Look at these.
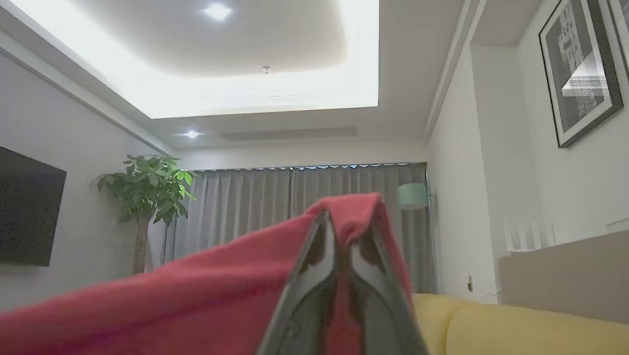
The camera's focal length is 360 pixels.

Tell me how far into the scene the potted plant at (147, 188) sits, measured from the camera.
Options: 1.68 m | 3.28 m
3.28 m
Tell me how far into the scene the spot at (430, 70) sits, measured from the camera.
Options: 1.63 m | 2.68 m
2.68 m
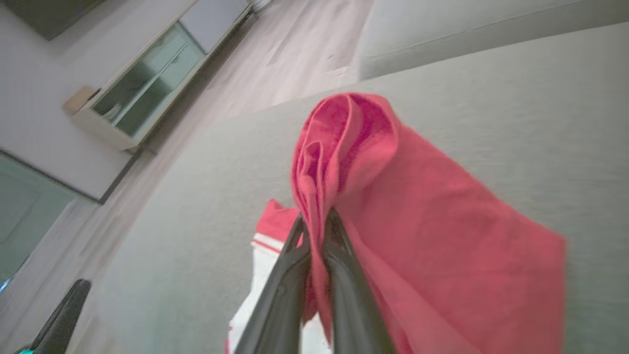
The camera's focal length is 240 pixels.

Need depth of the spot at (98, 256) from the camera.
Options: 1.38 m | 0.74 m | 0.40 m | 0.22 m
1.38 m
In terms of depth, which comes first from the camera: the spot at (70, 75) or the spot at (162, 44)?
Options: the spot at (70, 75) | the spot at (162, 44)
the spot at (70, 75)
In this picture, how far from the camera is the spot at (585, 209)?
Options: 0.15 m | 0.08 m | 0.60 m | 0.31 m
0.15 m
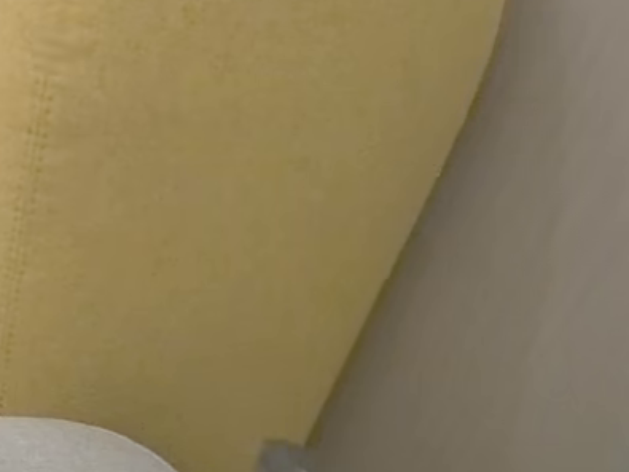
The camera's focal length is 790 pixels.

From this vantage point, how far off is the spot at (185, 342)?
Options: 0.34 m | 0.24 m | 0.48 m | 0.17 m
0.48 m
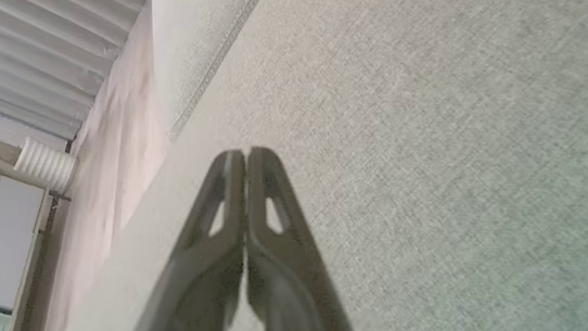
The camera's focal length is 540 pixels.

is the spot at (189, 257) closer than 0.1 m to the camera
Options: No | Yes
Yes
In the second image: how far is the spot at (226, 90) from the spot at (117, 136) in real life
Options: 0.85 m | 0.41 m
0.85 m
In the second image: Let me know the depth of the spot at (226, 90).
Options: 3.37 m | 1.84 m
1.84 m
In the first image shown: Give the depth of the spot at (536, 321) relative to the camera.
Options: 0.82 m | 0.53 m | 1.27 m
0.82 m
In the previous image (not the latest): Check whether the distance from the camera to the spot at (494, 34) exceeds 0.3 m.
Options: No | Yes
Yes
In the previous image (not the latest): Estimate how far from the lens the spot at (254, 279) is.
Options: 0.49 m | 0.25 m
0.49 m
